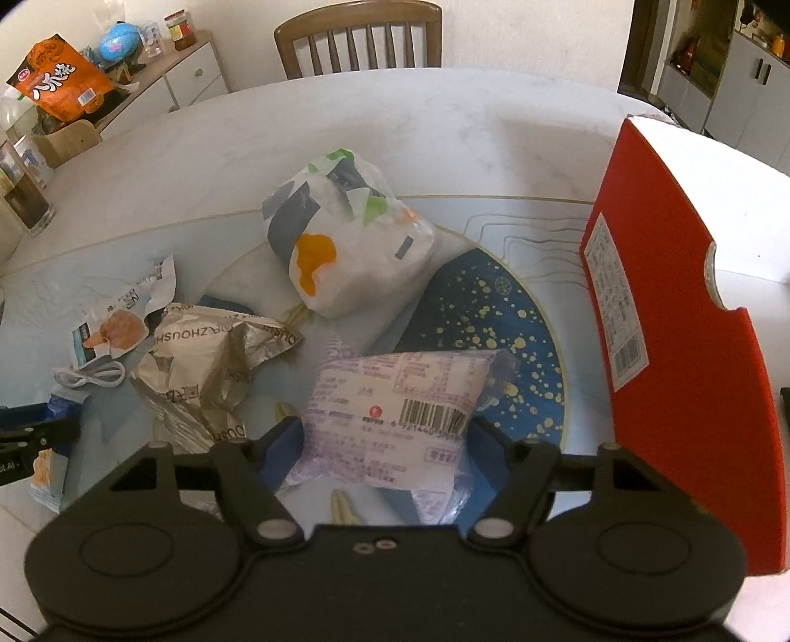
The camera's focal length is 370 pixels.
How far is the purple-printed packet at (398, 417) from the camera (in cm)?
13.7
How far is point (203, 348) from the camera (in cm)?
16.9
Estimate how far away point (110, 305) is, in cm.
23.8
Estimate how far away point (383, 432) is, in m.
0.125
